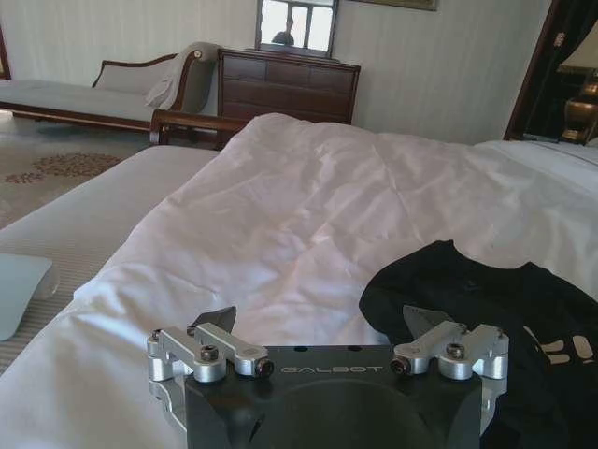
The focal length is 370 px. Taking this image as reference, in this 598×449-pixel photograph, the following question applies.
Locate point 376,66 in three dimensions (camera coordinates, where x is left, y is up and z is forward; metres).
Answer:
(-0.684, 1.470, 3.327)

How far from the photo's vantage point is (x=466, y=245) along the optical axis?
66.5 centimetres

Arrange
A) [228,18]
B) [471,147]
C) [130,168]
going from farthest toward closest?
[228,18] → [471,147] → [130,168]

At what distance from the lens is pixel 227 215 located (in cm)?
61.9

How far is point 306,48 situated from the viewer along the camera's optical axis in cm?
326.3

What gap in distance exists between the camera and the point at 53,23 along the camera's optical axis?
3.246 metres

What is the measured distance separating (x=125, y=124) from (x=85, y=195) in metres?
2.098

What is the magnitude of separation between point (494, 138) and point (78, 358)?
3963 millimetres

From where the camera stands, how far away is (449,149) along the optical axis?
4.994 ft

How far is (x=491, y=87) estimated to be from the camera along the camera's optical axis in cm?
336.1

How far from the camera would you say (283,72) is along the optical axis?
295.0 centimetres

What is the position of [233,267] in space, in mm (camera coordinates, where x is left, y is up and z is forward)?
(89, -51, 490)

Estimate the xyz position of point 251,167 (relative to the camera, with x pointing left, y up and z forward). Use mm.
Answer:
(116, 146, 882)

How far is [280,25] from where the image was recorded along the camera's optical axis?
319.2 centimetres

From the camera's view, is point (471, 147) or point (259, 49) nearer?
point (471, 147)

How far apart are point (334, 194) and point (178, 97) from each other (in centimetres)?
242.3

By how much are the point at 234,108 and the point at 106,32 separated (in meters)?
1.405

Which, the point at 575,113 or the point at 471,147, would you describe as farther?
the point at 575,113

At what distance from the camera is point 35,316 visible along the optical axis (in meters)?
0.605

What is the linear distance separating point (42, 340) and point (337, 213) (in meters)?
0.524

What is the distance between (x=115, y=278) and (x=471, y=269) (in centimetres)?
49.6

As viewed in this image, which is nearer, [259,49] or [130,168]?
[130,168]

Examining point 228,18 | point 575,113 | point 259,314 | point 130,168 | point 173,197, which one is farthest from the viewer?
point 228,18
